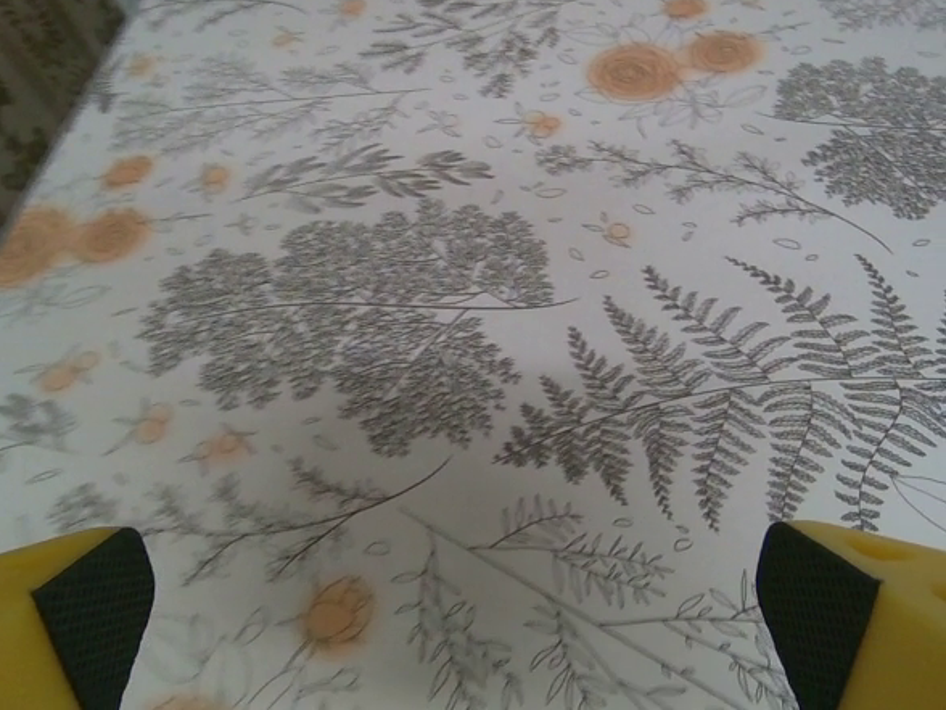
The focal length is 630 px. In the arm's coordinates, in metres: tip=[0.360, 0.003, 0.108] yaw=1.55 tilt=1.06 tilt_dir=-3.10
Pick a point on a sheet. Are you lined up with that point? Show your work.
Sheet: pixel (451, 282)
Going straight down, the gripper lands at: (488, 642)
Error right in the picture ≈ -0.009 m
Error up in the picture ≈ 0.121 m
Picture right, in the arm's axes = (cos(yaw), sin(yaw)) = (cos(1.55), sin(1.55)) = (0.021, 1.000)
Picture up, in the arm's axes = (-sin(yaw), cos(yaw)) = (-1.000, 0.021)
Move = error right × picture right + error up × picture up = -0.009 × (0.021, 1.000) + 0.121 × (-1.000, 0.021) = (-0.121, -0.006) m
Target = tip + move = (0.360, 0.003) + (-0.121, -0.006) = (0.239, -0.003) m
Distance to move = √((-0.121)² + (-0.006)²) = 0.121 m
Lined up (within 0.02 m)? 0.121 ≥ 0.02, so no
